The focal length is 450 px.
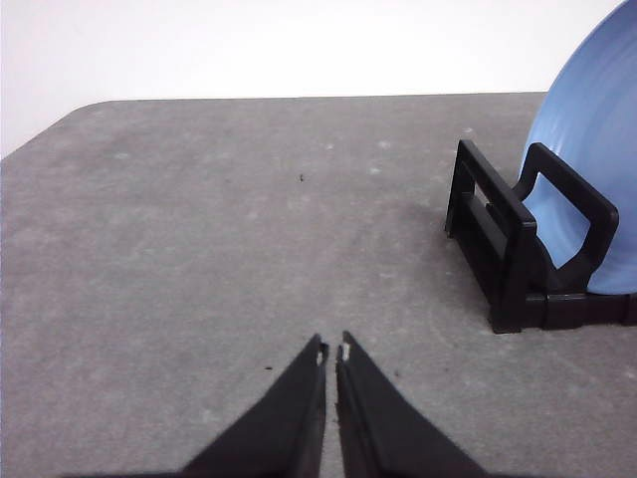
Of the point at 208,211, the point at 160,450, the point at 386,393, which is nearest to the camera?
the point at 386,393

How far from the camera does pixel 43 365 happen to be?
0.866 ft

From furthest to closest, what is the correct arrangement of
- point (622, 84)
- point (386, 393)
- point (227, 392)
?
1. point (622, 84)
2. point (227, 392)
3. point (386, 393)

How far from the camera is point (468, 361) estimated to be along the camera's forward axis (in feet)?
0.852

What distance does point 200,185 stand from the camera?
454mm

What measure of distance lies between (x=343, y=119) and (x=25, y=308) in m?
0.431

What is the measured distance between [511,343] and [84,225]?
13.86 inches

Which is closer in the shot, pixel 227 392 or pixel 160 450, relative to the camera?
pixel 160 450

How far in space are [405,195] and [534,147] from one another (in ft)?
0.424

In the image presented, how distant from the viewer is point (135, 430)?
228mm

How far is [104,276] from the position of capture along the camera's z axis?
0.333 m

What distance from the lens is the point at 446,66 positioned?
2.207ft

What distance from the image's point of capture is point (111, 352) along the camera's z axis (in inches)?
10.71

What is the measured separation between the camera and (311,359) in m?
0.106

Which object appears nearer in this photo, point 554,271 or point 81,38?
point 554,271

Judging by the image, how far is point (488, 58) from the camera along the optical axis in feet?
2.189

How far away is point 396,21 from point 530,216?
0.495m

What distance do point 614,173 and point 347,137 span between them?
308 mm

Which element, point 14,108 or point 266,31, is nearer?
point 266,31

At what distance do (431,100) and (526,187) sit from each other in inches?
14.51

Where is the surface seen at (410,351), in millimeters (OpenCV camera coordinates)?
(47, 67, 267)

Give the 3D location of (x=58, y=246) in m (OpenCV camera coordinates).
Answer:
(-0.220, 0.007, 0.367)

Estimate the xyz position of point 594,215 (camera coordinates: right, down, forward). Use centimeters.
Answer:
(15.0, -1.3, 25.8)
